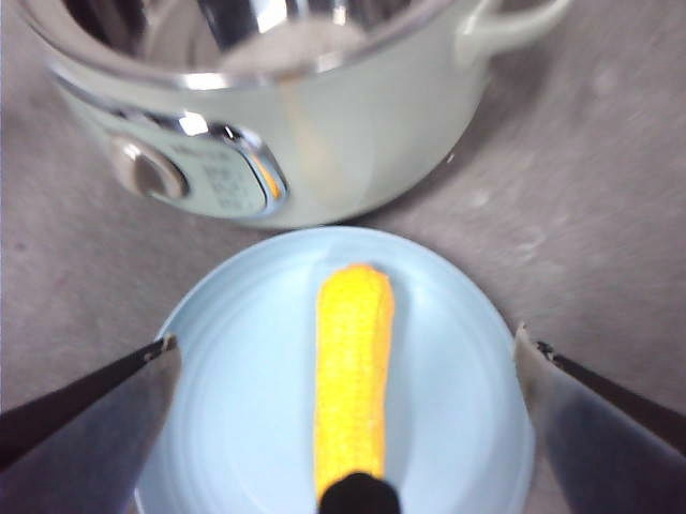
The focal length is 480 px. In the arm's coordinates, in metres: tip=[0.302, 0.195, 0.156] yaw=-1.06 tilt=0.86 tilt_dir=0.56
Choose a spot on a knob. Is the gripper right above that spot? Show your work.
Knob: at (144, 170)
Spot straight below the gripper: (361, 415)
Gap right in the image ≈ -0.100 m
Gap up in the image ≈ 0.100 m
Image right, in the arm's axes = (cos(yaw), sin(yaw)) = (cos(-1.06), sin(-1.06)) = (0.489, -0.872)
Image up, in the arm's axes = (-sin(yaw), cos(yaw)) = (0.872, 0.489)
Move = gap right × image right + gap up × image up = -0.100 × (0.489, -0.872) + 0.100 × (0.872, 0.489) = (0.038, 0.136) m
Target = tip + move = (0.302, 0.195) + (0.038, 0.136) = (0.340, 0.331) m
Distance to move = √(0.038² + 0.136²) = 0.141 m
Lined up (within 0.02 m)? 0.141 ≥ 0.02, so no
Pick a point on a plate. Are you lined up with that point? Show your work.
Plate: at (232, 452)
Spot straight below the gripper: (361, 415)
Gap right in the image ≈ -0.069 m
Gap up in the image ≈ -0.013 m
Image right, in the arm's axes = (cos(yaw), sin(yaw)) = (cos(-1.06), sin(-1.06)) = (0.489, -0.872)
Image up, in the arm's axes = (-sin(yaw), cos(yaw)) = (0.872, 0.489)
Move = gap right × image right + gap up × image up = -0.069 × (0.489, -0.872) + (-0.013) × (0.872, 0.489) = (-0.045, 0.054) m
Target = tip + move = (0.302, 0.195) + (-0.045, 0.054) = (0.257, 0.249) m
Distance to move = √((-0.045)² + 0.054²) = 0.070 m
Lined up (within 0.02 m)? 0.070 ≥ 0.02, so no
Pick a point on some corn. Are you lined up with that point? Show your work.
Corn: at (356, 297)
Spot straight below the gripper: (361, 415)
Gap right in the image ≈ -0.003 m
Gap up in the image ≈ 0.057 m
Image right, in the arm's axes = (cos(yaw), sin(yaw)) = (cos(-1.06), sin(-1.06)) = (0.489, -0.872)
Image up, in the arm's axes = (-sin(yaw), cos(yaw)) = (0.872, 0.489)
Move = gap right × image right + gap up × image up = -0.003 × (0.489, -0.872) + 0.057 × (0.872, 0.489) = (0.048, 0.030) m
Target = tip + move = (0.302, 0.195) + (0.048, 0.030) = (0.350, 0.225) m
Distance to move = √(0.048² + 0.030²) = 0.057 m
Lined up (within 0.02 m)? 0.057 ≥ 0.02, so no
